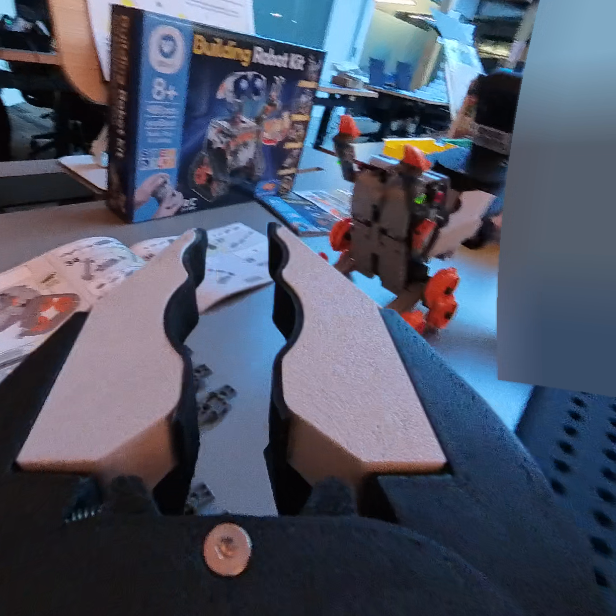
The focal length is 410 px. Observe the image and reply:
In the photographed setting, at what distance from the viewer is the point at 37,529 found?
53 millimetres

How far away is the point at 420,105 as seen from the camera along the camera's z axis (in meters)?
4.815

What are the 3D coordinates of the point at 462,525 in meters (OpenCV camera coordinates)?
(0.020, 0.029, 0.064)

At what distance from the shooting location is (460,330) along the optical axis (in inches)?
17.86

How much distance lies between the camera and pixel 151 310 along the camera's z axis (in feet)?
0.296

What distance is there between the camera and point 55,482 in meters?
0.059

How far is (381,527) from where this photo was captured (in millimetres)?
58

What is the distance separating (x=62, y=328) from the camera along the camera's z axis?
0.083 metres

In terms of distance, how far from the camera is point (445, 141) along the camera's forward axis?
1.014 meters

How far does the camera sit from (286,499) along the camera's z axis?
0.777 feet

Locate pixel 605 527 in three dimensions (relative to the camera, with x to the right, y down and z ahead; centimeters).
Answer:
(15.6, 11.6, 26.6)
